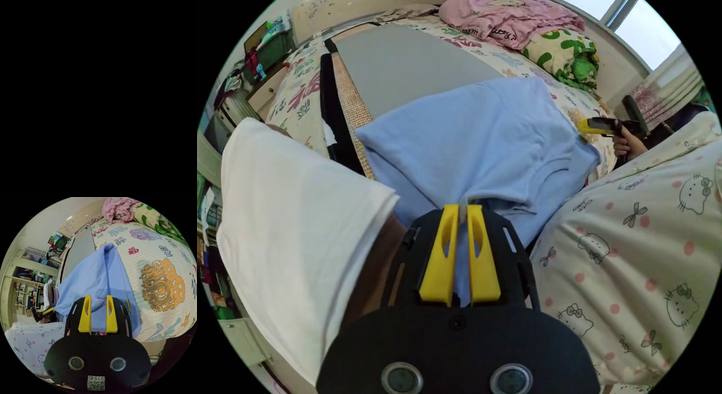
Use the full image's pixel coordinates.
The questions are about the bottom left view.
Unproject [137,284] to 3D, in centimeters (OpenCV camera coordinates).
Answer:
(17.2, -5.6, 20.5)

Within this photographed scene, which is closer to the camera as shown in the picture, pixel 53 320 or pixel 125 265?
pixel 125 265

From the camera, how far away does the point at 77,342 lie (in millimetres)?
44

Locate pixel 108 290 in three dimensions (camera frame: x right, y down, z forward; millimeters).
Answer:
(53, -37, 263)

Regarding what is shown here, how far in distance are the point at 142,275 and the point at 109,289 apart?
16.0 cm

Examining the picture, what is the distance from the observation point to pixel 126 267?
0.236m

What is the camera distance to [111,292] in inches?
9.98

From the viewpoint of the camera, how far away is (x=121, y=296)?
0.226 meters

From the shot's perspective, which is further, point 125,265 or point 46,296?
point 46,296

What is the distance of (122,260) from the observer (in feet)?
0.819

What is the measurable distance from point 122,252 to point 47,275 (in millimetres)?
3810

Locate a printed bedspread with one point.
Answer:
(162, 283)

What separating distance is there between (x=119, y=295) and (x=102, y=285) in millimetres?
85

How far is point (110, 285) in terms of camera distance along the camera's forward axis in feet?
0.852

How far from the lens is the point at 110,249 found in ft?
0.928

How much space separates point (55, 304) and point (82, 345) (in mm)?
801

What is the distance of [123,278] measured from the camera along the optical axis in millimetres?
231

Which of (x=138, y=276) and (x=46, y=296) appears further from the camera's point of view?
(x=46, y=296)
